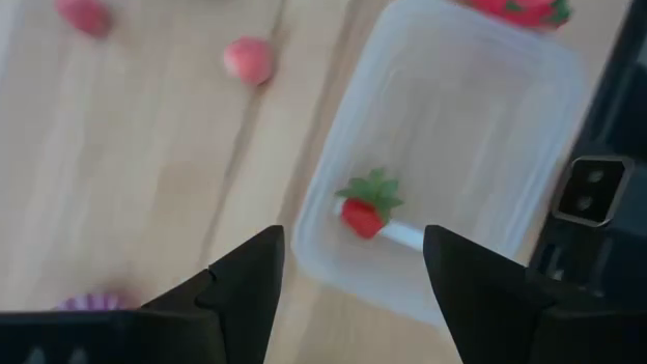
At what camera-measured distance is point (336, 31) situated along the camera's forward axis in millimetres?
239

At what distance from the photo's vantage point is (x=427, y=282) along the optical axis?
24.5 centimetres

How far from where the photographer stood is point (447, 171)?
24.0 centimetres

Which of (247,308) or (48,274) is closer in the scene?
(247,308)

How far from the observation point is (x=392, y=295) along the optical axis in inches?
9.69

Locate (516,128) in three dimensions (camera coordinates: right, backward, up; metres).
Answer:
(0.138, -0.237, 0.038)

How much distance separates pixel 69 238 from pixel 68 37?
150 mm

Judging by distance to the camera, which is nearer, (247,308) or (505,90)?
(247,308)

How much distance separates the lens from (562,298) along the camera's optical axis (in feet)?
0.197

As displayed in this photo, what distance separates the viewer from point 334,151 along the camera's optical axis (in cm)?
24.3

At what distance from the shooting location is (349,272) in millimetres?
247

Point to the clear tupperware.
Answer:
(447, 150)

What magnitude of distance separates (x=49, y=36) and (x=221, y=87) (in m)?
0.135

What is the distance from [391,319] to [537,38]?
0.227 m

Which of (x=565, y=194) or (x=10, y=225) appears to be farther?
(x=10, y=225)

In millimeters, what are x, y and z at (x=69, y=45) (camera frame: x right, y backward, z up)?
(-188, -248, 101)

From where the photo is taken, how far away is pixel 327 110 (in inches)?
9.51

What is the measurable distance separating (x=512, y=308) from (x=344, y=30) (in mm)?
220
